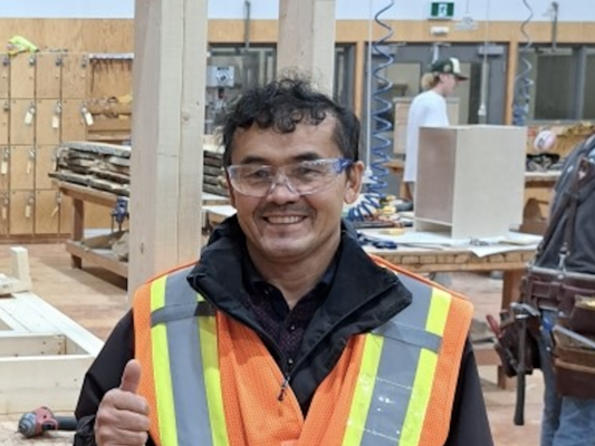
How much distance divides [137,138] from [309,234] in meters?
1.33

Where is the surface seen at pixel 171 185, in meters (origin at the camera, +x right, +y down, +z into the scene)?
(-0.32, -0.09, 3.23)

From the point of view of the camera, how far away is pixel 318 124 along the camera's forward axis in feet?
6.97

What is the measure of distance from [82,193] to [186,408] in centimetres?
754

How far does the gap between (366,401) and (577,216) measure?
7.99 ft

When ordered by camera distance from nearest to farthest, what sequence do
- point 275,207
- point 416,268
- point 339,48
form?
point 275,207, point 416,268, point 339,48

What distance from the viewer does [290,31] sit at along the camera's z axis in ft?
11.3

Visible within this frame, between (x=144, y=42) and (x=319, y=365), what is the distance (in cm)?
140

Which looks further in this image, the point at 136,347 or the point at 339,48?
the point at 339,48

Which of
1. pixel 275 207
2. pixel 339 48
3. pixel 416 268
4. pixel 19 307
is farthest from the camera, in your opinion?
pixel 339 48

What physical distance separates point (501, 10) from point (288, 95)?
11317 mm

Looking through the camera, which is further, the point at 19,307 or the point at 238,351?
the point at 19,307

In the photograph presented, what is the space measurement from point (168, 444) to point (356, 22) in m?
10.8

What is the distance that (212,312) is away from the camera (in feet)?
6.96

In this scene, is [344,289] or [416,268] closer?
[344,289]

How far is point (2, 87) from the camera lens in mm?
11184

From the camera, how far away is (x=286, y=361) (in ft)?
6.82

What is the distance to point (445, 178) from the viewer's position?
235 inches

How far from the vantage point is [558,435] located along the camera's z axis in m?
4.37

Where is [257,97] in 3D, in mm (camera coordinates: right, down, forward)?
(-67, -209, 2141)

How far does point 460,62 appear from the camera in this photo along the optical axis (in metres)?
13.0

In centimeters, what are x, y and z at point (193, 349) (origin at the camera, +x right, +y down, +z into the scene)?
(-17, 21, 211)

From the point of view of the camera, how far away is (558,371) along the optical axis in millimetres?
4419
